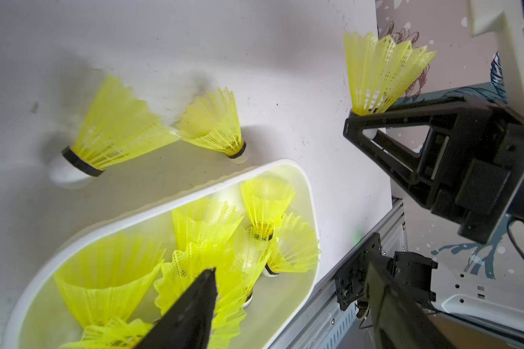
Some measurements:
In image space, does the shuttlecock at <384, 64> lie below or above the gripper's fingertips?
above

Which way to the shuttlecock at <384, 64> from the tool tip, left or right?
right

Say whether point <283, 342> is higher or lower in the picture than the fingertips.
lower

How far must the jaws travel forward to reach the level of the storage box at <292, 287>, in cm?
11.2 cm

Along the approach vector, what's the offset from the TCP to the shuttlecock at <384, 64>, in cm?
10.4 cm

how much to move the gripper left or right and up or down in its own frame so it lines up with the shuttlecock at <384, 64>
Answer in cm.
right 6.2 cm, then up 6.5 cm

